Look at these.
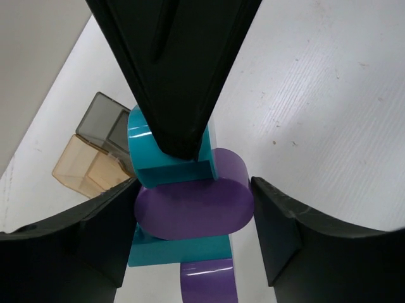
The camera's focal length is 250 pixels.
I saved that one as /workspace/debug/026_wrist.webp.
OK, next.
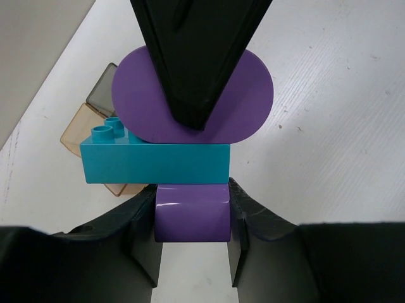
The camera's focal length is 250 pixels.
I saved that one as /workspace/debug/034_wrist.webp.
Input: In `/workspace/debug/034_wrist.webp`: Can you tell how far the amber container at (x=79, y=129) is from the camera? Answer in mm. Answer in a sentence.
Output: The photo places the amber container at (x=79, y=129) at a depth of 423 millimeters.
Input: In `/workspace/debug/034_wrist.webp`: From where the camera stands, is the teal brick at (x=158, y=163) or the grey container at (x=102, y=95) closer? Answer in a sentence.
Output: When the teal brick at (x=158, y=163) and the grey container at (x=102, y=95) are compared by distance to the camera, the closer is the teal brick.
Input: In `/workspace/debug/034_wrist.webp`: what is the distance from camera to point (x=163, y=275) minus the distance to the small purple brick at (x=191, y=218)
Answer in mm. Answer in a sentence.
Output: The additional distance from the camera to point (x=163, y=275), beyond the small purple brick at (x=191, y=218), is 277 millimeters.
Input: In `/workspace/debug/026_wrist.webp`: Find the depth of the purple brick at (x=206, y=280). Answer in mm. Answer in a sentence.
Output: The purple brick at (x=206, y=280) sits 141 millimeters from the camera.
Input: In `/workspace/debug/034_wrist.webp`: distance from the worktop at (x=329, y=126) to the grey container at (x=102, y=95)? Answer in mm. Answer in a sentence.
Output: The segment joining the worktop at (x=329, y=126) and the grey container at (x=102, y=95) has a length of 362 millimeters.
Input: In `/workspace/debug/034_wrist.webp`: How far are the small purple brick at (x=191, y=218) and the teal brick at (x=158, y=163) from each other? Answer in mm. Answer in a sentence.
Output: The real-world distance between the small purple brick at (x=191, y=218) and the teal brick at (x=158, y=163) is approximately 28 millimeters.
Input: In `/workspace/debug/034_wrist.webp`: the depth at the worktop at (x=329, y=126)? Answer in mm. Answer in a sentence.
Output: The photo places the worktop at (x=329, y=126) at a depth of 342 millimeters.
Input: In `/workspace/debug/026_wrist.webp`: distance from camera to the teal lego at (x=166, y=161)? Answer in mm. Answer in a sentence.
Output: The scene depth at the teal lego at (x=166, y=161) is 103 millimeters.
